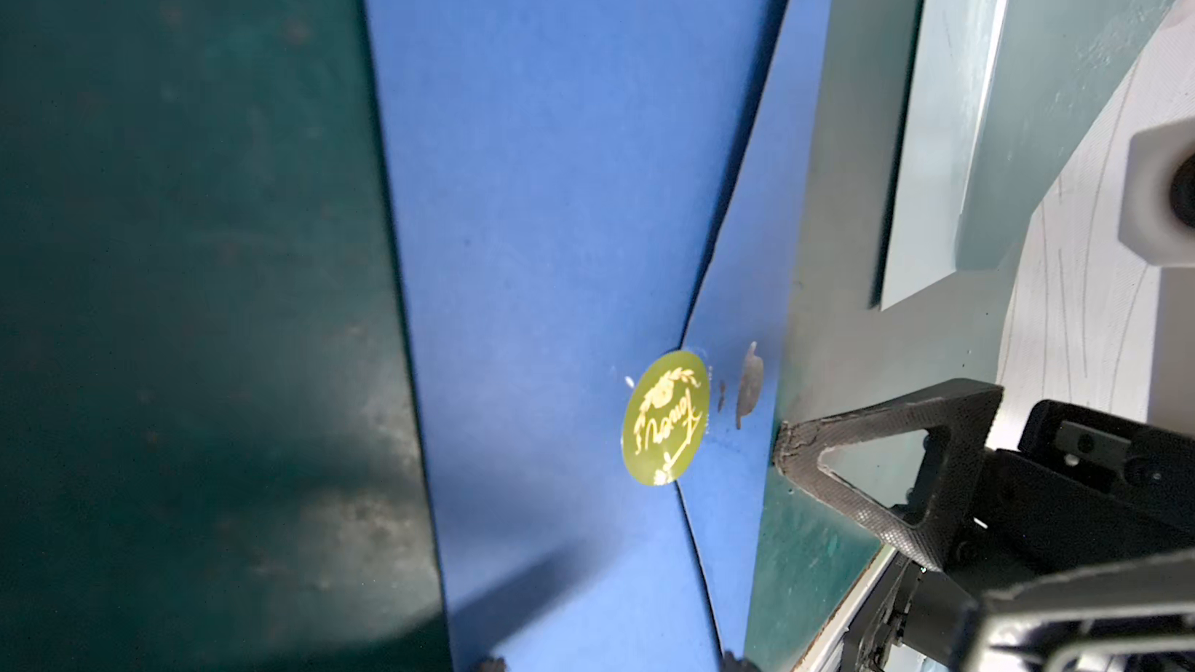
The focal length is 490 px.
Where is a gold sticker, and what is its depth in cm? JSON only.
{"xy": [665, 416], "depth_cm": 11.4}
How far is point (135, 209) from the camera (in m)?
0.047
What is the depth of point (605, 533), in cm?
10.9
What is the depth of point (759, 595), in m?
0.186
